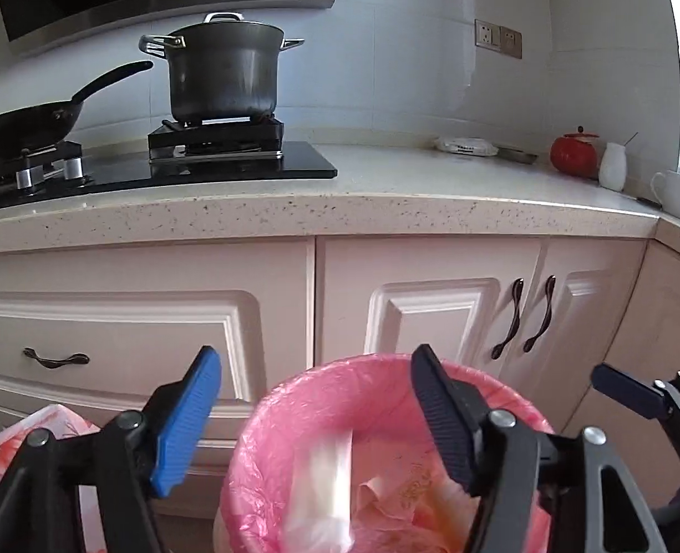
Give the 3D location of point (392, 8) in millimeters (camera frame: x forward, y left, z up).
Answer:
(696, -156, 705)

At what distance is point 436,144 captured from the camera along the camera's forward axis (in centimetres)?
85.2

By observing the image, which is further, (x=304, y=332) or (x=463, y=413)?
(x=304, y=332)

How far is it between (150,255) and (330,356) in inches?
9.40

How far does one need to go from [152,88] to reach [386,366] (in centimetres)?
86.1

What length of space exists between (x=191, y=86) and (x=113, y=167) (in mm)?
173

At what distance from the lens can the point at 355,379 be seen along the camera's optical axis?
30.3 cm

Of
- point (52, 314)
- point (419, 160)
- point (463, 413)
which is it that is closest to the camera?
point (463, 413)

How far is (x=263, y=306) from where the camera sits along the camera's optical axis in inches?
14.35

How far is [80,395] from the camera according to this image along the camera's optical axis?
1.285ft

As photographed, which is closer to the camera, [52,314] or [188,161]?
[52,314]

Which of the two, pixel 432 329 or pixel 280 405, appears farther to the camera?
pixel 432 329

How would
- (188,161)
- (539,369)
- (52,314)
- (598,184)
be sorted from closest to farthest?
(52,314) < (188,161) < (539,369) < (598,184)

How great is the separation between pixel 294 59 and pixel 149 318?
711mm

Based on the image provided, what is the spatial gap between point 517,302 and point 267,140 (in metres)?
0.427

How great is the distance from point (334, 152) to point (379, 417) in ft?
1.593

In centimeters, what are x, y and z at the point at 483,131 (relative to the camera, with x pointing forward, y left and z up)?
(88.6, -43.0, 42.0)

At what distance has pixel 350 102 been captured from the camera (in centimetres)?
80.2

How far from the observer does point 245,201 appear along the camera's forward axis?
0.931 feet

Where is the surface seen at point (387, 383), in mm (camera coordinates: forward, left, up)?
(311, -46, -101)

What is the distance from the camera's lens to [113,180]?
1.067 ft

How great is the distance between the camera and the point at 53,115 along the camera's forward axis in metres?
0.414

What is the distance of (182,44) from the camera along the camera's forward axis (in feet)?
1.272
